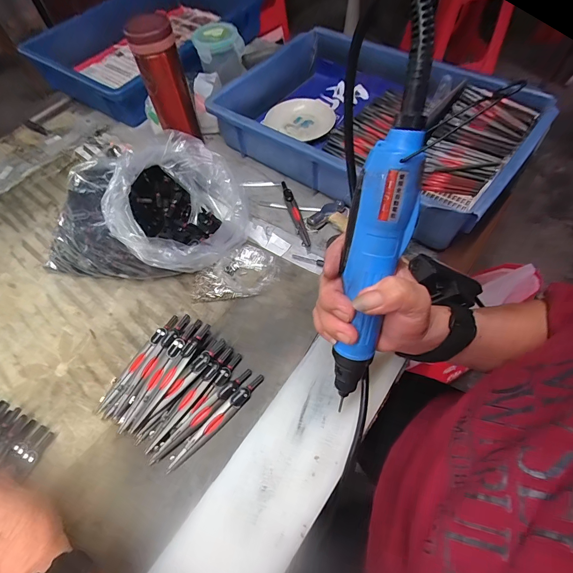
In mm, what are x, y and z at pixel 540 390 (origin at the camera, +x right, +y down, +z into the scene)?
(178, 74, 243)

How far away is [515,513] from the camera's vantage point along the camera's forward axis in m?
0.200

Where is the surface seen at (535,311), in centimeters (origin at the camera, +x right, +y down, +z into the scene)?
(22.9, 2.4, 31.9)

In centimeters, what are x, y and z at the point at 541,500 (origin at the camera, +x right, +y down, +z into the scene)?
(14.4, 12.1, 19.2)

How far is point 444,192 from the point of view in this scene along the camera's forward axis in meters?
0.504

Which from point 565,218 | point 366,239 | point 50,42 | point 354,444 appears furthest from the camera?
point 565,218

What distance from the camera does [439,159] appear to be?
0.518 meters

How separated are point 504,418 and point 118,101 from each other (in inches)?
28.51

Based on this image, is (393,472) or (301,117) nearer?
(393,472)

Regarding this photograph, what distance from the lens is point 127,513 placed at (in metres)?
0.311

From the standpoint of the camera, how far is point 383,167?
0.684 feet

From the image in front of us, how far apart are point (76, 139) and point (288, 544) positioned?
721 millimetres

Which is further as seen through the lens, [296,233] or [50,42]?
[50,42]

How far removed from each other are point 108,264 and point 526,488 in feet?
1.495

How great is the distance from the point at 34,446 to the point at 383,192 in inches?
16.33

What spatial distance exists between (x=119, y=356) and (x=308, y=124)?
1.629ft

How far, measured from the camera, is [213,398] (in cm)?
35.7

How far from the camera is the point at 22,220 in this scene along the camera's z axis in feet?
1.738

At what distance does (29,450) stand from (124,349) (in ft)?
0.436

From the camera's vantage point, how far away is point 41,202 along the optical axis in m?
0.550

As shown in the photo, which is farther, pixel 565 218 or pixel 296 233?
pixel 565 218

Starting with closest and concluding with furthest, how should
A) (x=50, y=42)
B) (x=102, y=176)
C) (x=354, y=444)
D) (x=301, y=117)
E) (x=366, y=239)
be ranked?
1. (x=366, y=239)
2. (x=354, y=444)
3. (x=102, y=176)
4. (x=301, y=117)
5. (x=50, y=42)

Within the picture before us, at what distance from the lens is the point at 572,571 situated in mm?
158
